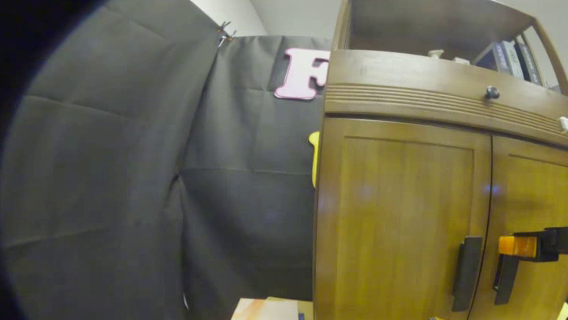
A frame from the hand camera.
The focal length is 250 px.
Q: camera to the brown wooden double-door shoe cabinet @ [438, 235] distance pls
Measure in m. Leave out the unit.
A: 0.310
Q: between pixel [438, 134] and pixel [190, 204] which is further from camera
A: pixel [190, 204]
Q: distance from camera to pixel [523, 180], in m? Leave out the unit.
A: 0.269
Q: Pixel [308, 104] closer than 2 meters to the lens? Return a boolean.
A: true
